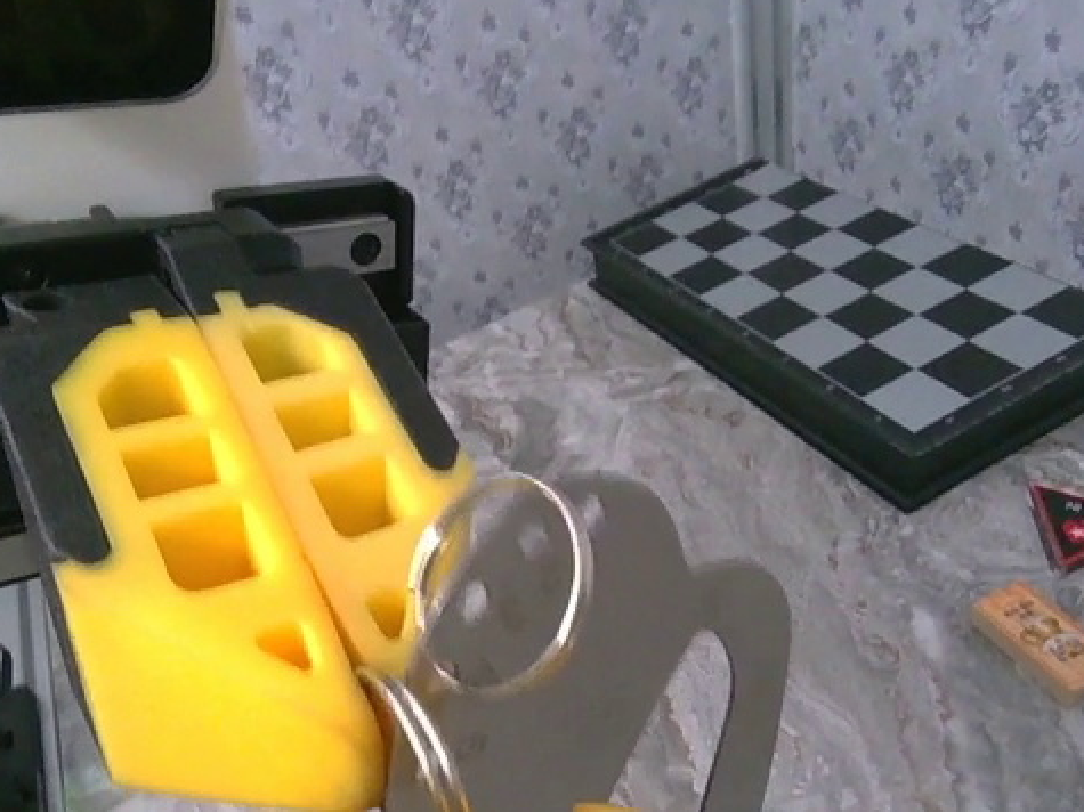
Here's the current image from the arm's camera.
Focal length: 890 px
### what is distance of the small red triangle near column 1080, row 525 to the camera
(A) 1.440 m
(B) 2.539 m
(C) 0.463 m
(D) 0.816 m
(C) 0.463 m

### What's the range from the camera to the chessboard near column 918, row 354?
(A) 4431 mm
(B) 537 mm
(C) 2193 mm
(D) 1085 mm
(B) 537 mm

